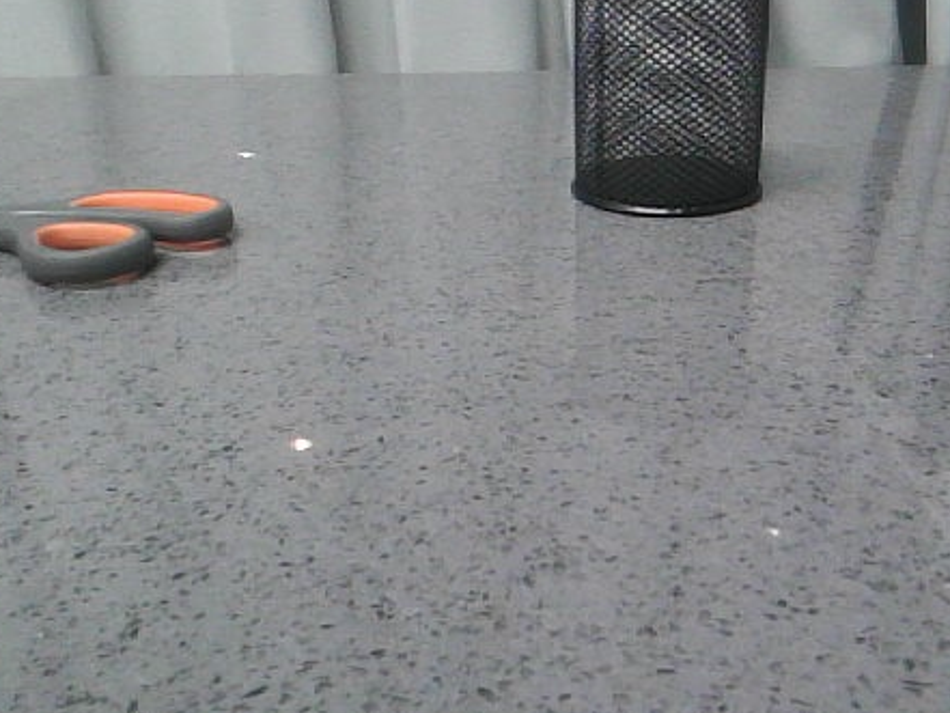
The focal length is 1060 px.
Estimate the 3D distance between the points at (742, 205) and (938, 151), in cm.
36.9
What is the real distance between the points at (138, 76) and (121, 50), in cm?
2.0
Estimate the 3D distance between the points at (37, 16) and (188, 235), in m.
0.394
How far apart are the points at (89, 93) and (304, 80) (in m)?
0.145
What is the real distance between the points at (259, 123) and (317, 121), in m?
0.039
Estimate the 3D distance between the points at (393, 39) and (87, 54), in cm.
20.2
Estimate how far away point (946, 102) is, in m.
0.727
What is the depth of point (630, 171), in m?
0.423
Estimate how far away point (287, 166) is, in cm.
71.9
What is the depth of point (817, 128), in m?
0.763
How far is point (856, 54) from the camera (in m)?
0.739
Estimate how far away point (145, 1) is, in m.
0.727
